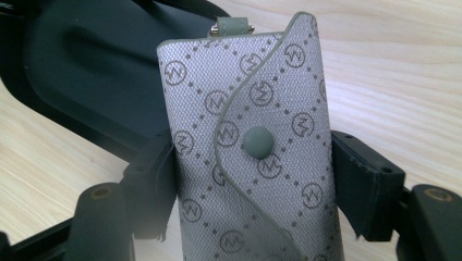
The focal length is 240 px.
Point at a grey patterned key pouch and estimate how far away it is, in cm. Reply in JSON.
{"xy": [243, 81], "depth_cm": 7.8}
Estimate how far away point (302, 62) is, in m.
0.079
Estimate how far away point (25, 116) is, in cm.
27.9
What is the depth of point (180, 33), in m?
0.223
